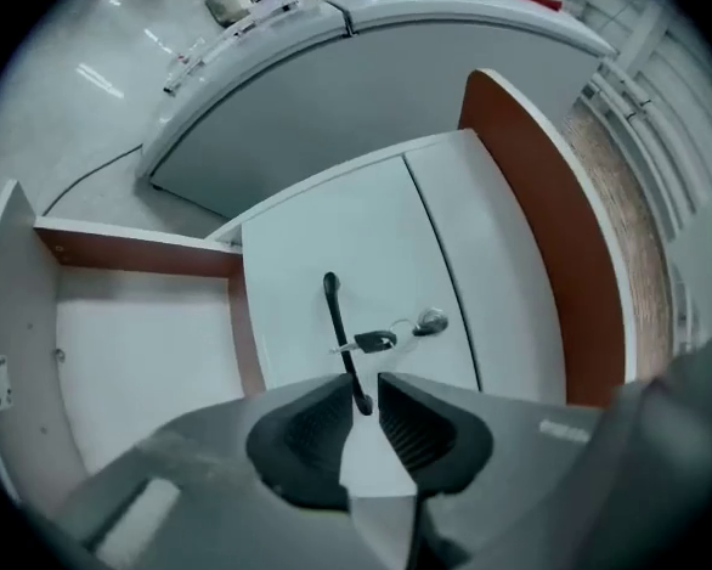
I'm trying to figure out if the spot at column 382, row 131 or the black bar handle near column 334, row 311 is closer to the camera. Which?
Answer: The black bar handle near column 334, row 311.
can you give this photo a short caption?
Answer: gripper reaching toward a white cabinet
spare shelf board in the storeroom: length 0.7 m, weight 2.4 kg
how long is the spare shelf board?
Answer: the spare shelf board is 0.7 m long.
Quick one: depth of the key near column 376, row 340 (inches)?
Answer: Approximately 4.4 inches.
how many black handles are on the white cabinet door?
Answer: just one
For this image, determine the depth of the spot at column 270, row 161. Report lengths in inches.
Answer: Approximately 17.8 inches.
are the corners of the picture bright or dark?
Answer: the corners are dark, with the view fading to black there.
